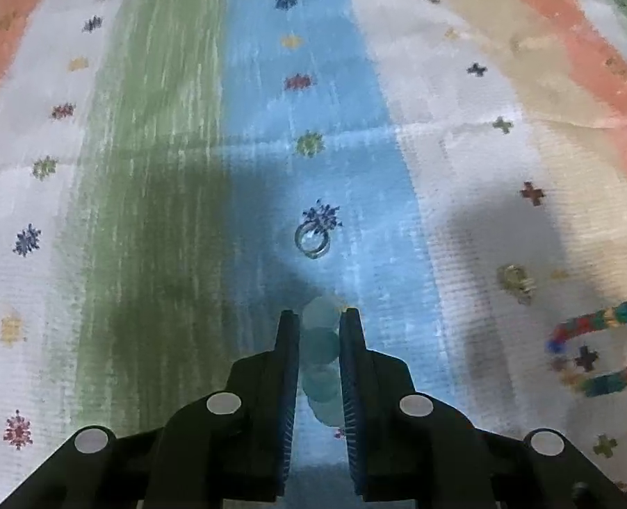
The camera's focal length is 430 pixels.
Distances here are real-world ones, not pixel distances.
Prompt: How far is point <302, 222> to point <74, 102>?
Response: 21.2cm

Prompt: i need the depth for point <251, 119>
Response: 28.5cm

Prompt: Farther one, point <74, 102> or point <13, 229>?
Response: Point <74, 102>

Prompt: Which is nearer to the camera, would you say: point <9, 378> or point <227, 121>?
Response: Point <9, 378>

